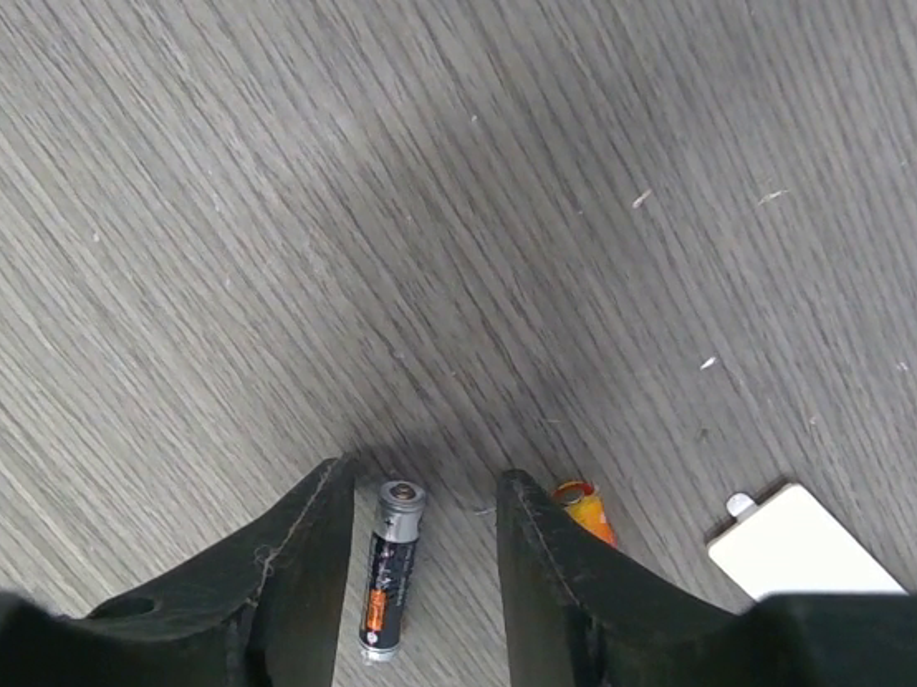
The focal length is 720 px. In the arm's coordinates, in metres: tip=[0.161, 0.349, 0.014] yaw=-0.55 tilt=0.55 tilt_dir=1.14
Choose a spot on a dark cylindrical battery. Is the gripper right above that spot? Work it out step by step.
Dark cylindrical battery: pixel (399, 495)
Going straight down, the gripper lands at: (422, 475)
Offset right in the image ≈ -0.005 m
Offset up in the image ≈ -0.004 m
Image right, in the arm's axes = (cos(yaw), sin(yaw)) = (cos(-0.55), sin(-0.55)) = (0.853, -0.523)
Image up, in the arm's axes = (-sin(yaw), cos(yaw)) = (0.523, 0.853)
Move = offset right × image right + offset up × image up = -0.005 × (0.853, -0.523) + (-0.004) × (0.523, 0.853) = (-0.006, -0.001) m
Goal = tip + move = (0.161, 0.349) + (-0.006, -0.001) = (0.155, 0.348) m
Length of the move = √((-0.006)² + (-0.001)²) = 0.006 m
Lined up (within 0.02 m)? 0.006 < 0.02, so yes
